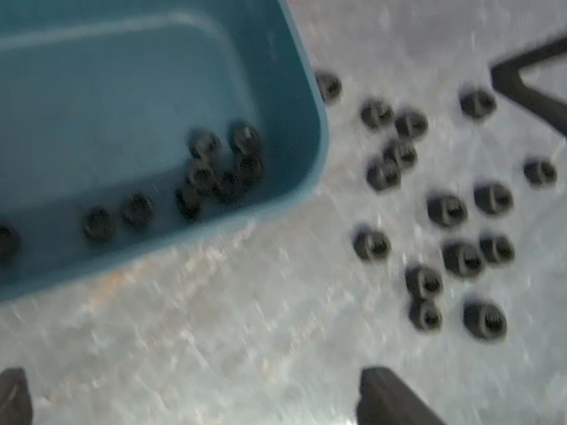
Say whether the spot at (x=39, y=252) is located less than 0.1m from the camera that shot this. Yes or no?
=> no
Could you estimate how much farther the spot at (x=502, y=131) is from the camera than the spot at (x=306, y=295), in m? Digits only.
=> 0.110
Give me the depth of the spot at (x=308, y=372). Use m. Digits only.
=> 0.297
distance camera the spot at (x=451, y=216)
Use m. Digits only.
=> 0.365
